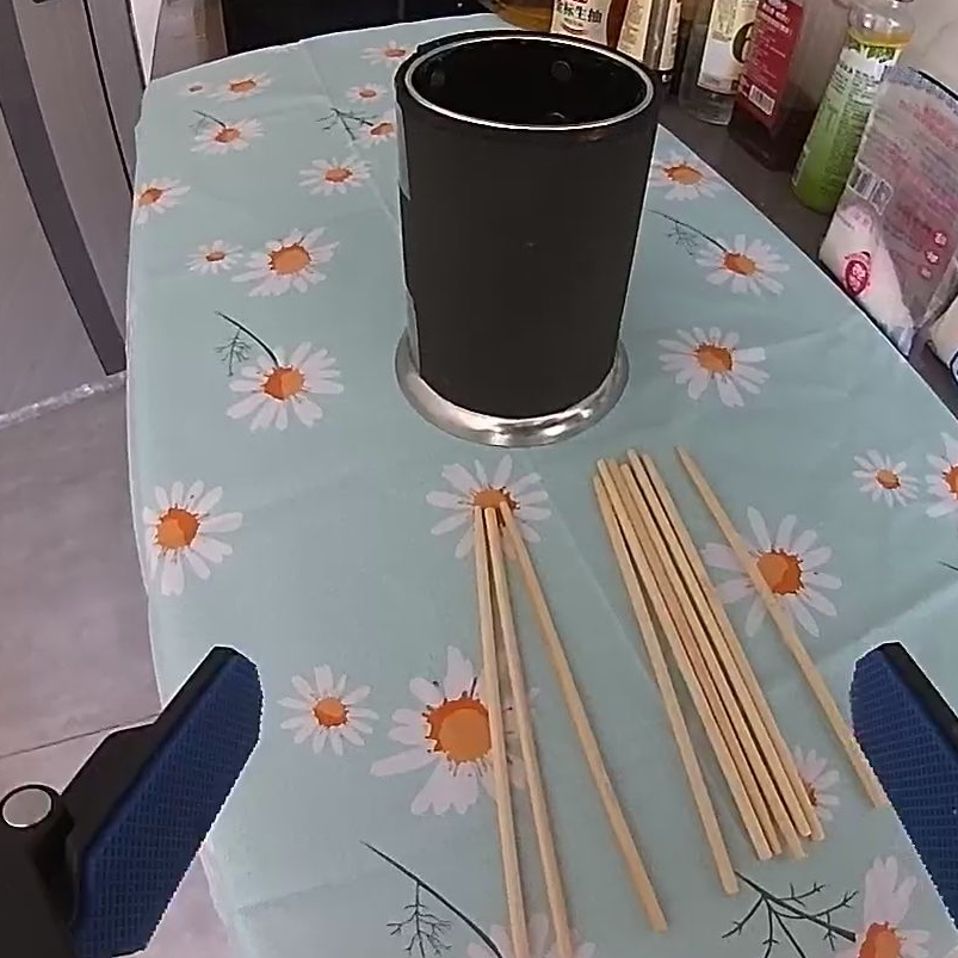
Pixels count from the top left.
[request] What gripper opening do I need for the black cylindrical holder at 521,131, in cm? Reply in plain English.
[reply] The black cylindrical holder at 521,131 is roughly 9.7 cm across.
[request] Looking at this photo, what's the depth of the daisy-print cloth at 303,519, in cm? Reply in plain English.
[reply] From the viewpoint of this photo, the daisy-print cloth at 303,519 is 31.5 cm away.
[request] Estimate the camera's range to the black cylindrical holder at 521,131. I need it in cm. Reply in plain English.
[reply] The black cylindrical holder at 521,131 is at a depth of 23.4 cm.
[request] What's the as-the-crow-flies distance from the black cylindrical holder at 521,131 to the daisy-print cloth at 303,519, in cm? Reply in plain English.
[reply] The estimated distance from the daisy-print cloth at 303,519 to the black cylindrical holder at 521,131 is 19.1 cm.
